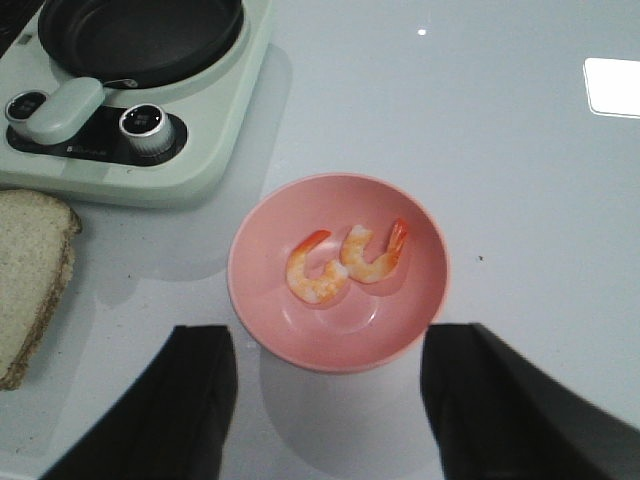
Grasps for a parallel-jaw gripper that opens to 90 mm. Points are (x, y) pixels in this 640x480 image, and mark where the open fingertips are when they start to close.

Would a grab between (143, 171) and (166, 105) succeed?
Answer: Yes

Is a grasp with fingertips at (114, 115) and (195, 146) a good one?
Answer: No

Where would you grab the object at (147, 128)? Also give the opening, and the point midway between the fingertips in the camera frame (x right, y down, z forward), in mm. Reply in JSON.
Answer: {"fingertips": [[123, 159], [181, 119]], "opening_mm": 50, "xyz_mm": [-115, -63, 349]}

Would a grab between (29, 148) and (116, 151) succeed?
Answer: Yes

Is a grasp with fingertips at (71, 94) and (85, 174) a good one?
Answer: Yes

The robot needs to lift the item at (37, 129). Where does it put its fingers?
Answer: [[41, 174], [115, 92]]

